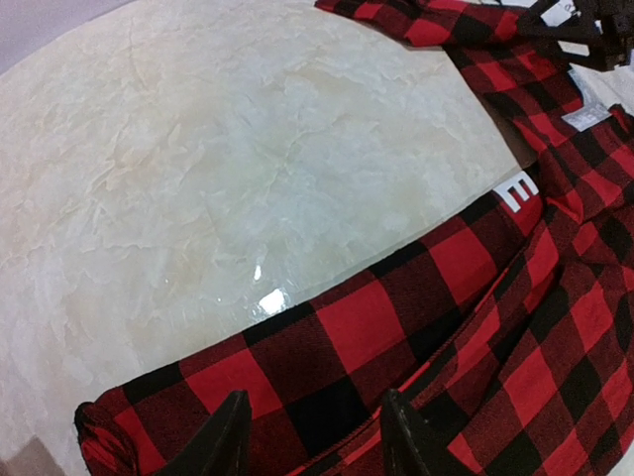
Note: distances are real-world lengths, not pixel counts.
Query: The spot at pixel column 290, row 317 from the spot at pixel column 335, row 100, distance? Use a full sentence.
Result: The distance from the spot at pixel column 290, row 317 to the spot at pixel column 335, row 100 is 0.161 m.
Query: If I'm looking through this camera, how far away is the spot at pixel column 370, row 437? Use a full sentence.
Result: The spot at pixel column 370, row 437 sits 0.141 m from the camera.
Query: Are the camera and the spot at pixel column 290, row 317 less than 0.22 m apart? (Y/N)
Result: Y
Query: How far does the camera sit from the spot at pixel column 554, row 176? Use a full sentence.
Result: The image puts the spot at pixel column 554, row 176 at a depth of 0.206 m.
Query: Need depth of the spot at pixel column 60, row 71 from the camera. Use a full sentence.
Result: Looking through the camera, the spot at pixel column 60, row 71 is about 0.235 m away.
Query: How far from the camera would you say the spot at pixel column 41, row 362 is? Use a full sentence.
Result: Relative to the camera, the spot at pixel column 41, row 362 sits at a depth of 0.163 m.
